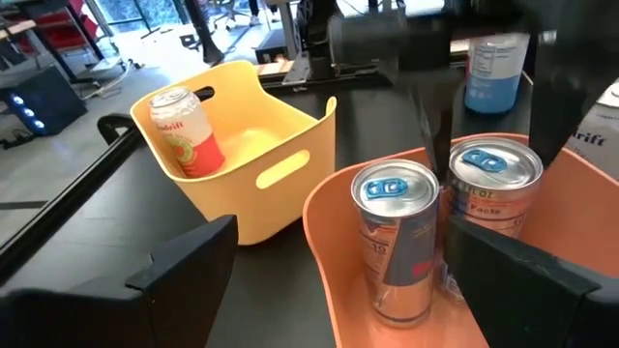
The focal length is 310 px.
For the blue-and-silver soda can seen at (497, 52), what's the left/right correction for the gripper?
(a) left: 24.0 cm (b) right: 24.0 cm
b
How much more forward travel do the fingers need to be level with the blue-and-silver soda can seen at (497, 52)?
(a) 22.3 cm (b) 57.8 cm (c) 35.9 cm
c
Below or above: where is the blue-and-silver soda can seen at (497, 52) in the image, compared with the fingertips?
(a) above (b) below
a
